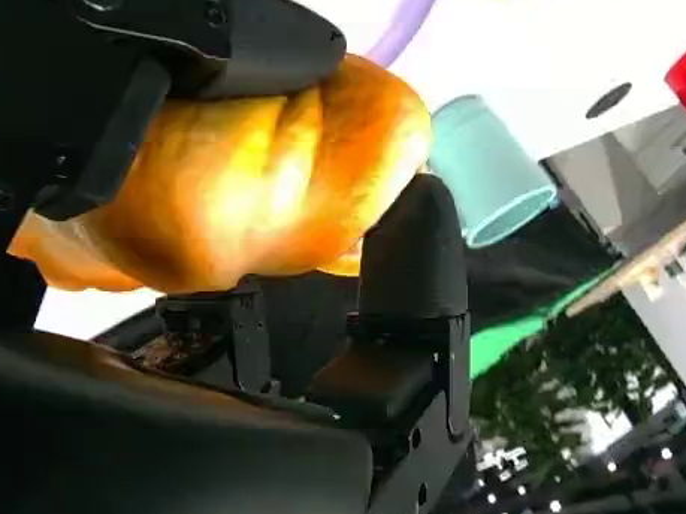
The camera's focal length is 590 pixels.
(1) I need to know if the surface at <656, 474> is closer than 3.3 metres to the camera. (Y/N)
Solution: N
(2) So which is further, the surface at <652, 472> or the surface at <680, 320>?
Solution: the surface at <652, 472>
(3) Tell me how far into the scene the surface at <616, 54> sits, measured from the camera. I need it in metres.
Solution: approximately 0.51 metres
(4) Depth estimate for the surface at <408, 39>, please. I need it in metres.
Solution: approximately 0.30 metres
